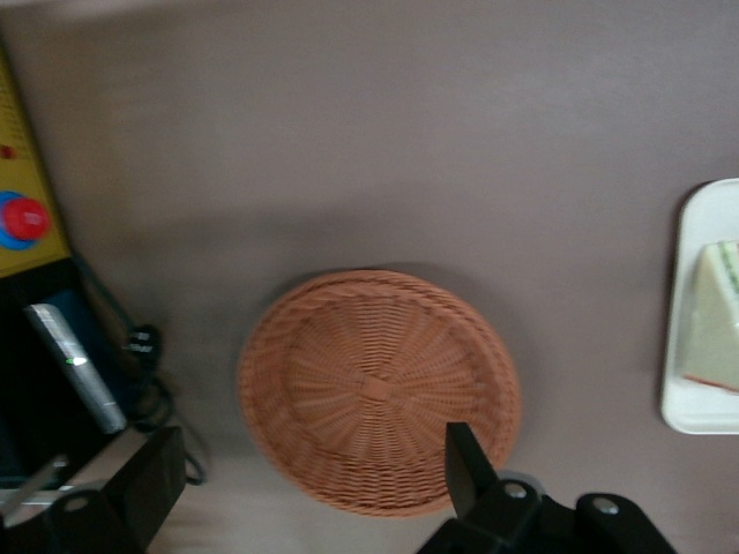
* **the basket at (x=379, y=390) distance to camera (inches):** 19.7
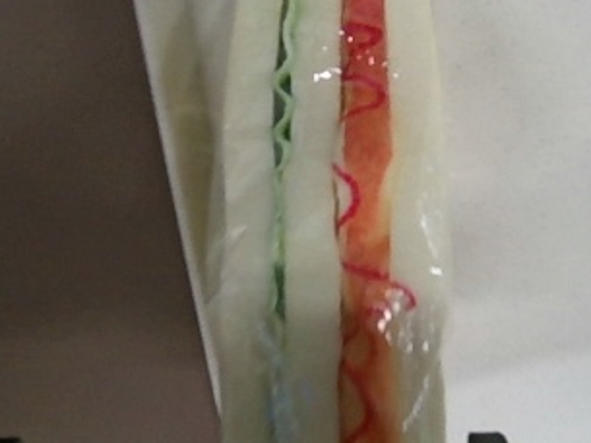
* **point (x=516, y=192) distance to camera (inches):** 8.7
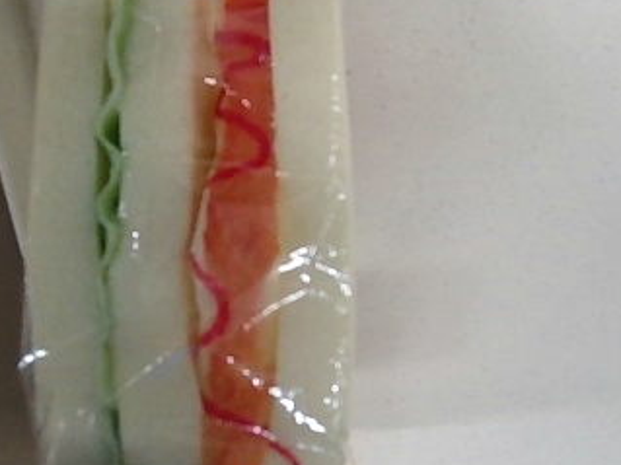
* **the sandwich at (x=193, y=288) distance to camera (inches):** 4.3
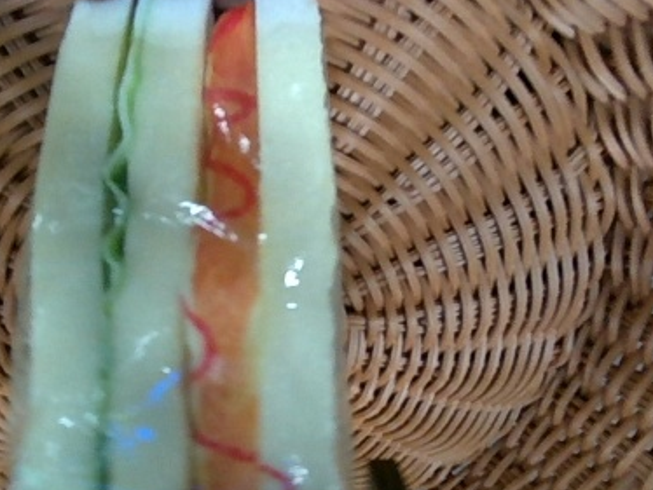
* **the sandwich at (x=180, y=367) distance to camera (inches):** 4.1
